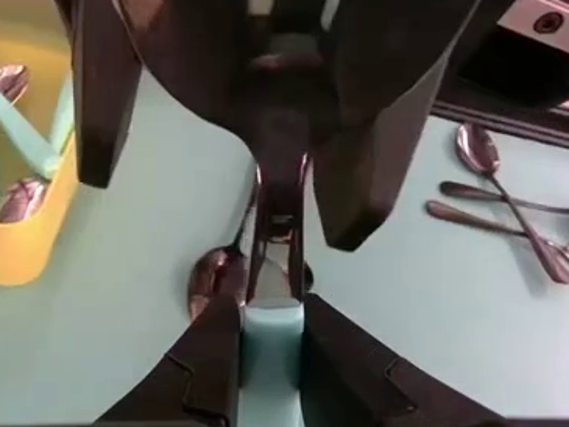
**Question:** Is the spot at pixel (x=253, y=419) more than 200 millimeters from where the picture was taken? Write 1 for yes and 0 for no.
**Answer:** 0

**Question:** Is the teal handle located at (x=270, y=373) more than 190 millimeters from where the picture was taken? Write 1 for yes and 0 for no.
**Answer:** 0

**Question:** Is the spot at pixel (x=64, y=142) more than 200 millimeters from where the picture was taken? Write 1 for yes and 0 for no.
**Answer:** 1

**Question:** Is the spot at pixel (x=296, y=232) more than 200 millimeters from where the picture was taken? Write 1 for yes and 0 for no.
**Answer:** 0

